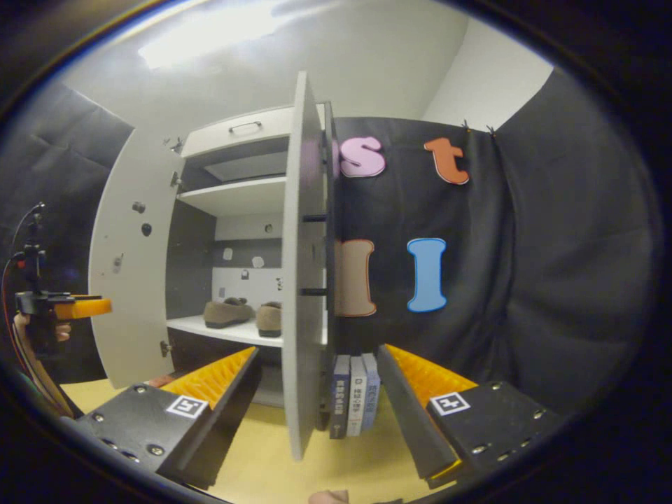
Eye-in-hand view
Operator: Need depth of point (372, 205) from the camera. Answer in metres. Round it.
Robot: The camera is 0.83 m from point (372, 205).
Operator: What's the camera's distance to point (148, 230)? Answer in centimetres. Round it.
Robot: 44 cm or so.
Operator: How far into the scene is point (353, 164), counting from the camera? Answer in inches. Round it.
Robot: The camera is 34 in from point (353, 164).
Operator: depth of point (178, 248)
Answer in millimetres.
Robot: Point (178, 248) sits about 587 mm away.
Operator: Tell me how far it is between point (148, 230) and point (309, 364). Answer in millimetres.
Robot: approx 559 mm
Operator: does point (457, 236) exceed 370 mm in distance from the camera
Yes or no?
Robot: Yes.
